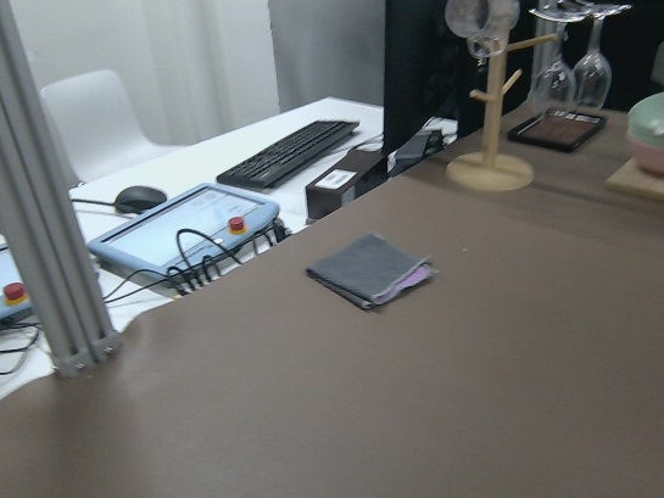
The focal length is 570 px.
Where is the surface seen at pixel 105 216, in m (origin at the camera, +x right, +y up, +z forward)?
(-0.434, 0.063, 1.092)

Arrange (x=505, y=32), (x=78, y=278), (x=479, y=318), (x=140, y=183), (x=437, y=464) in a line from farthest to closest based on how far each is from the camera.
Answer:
(x=140, y=183)
(x=505, y=32)
(x=479, y=318)
(x=78, y=278)
(x=437, y=464)

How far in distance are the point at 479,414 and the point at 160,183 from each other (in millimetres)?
868

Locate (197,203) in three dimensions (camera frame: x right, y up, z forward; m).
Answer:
(-0.247, 0.083, 1.050)

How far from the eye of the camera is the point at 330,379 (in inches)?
22.61

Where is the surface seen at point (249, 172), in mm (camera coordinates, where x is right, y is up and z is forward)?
(-169, 157, 1158)

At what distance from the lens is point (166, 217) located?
3.325ft

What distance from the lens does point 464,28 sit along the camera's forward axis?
806 millimetres

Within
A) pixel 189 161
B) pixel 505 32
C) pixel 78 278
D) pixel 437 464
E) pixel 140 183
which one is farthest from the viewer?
pixel 189 161

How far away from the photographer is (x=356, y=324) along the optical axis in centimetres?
64.1

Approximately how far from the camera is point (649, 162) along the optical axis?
87.8cm

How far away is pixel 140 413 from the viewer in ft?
1.81

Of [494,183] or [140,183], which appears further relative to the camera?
[140,183]

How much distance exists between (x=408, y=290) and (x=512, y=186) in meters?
0.32

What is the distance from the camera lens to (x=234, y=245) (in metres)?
0.93

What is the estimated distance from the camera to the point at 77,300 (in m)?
0.56

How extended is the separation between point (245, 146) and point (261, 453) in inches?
36.55

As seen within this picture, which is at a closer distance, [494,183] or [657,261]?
[657,261]

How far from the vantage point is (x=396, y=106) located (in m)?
0.94

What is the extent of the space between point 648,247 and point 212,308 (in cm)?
56.1

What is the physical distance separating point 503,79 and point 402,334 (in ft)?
1.54

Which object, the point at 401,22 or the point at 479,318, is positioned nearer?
the point at 479,318

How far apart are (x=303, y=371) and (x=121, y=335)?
0.22 m
